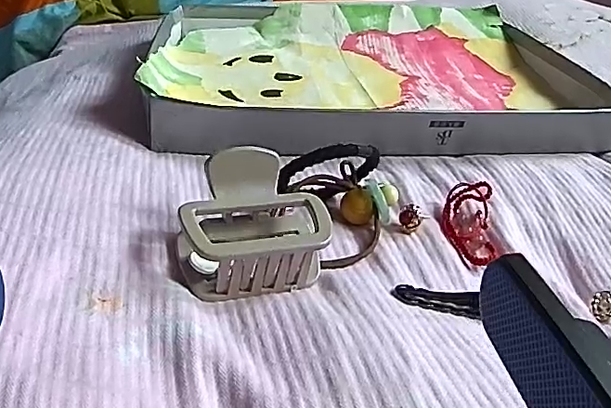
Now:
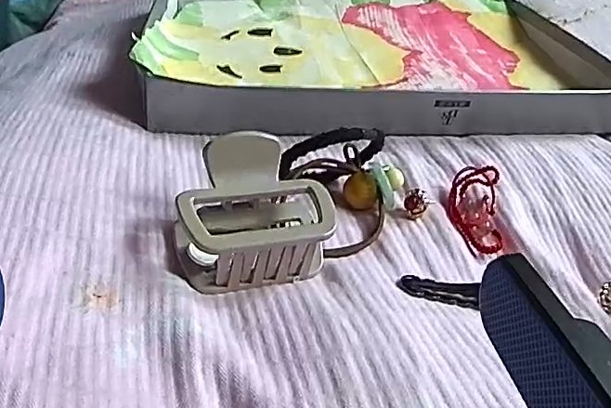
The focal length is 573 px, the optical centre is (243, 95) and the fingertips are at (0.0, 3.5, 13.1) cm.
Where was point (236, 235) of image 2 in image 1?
[236, 243]
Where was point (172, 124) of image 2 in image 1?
[175, 144]
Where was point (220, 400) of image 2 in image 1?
[219, 397]
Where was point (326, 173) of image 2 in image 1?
[323, 189]
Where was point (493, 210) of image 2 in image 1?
[486, 224]
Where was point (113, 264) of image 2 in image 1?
[118, 271]
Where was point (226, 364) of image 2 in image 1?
[225, 364]
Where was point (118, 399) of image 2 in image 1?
[121, 394]
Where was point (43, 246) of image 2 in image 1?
[50, 253]
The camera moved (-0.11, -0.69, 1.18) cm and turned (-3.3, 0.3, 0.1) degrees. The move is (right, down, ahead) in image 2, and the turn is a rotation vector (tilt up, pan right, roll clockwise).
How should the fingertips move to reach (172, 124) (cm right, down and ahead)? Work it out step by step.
Same point in image 1: (175, 144)
Lens distortion: too large to triangulate
Estimated depth ≈ 32.4 cm
Right of the camera = (x − centre x) × depth ÷ focal length = (172 − 243) × 32.4 ÷ 573 = -4.0 cm
Down from the camera = (y − centre y) × depth ÷ focal length = (124 − 95) × 32.4 ÷ 573 = 1.6 cm
From the fingertips = (right, down, depth) − fingertips = (-4.0, 1.6, 32.4) − (0.0, 3.5, 13.1) = (-4.0, -1.9, 19.3) cm
If I closed now, would that point be between the fingertips? no
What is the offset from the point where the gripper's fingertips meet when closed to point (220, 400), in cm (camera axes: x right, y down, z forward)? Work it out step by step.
Same point in image 1: (219, 397)
Lens distortion: significant, but it mostly cancels in the depth
With the camera's turn undone = (219, 397) rotated by (3.3, -0.3, -0.1) degrees = (217, 356)
Shift in y = 356 − 400 = -44 px
Pixels from centre = 356 − 95 = 261 px
Depth = (focal length × move down − pixels from centre × move ahead) ÷ shift = (573 × (-0.69) − 261 × 1.18) ÷ (-44) = (-395.37 − 307.98) ÷ (-44) = -703.35 ÷ (-44) = 16.0 cm
Right of the camera ≈ -0.7 cm
Down from the camera ≈ 9.4 cm
From the fingertips = (right, down, depth) − fingertips = (-0.7, 9.4, 16.0) − (0.0, 3.5, 13.1) = (-0.7, 5.9, 2.9) cm
If I closed now, would that point be between the fingertips? no
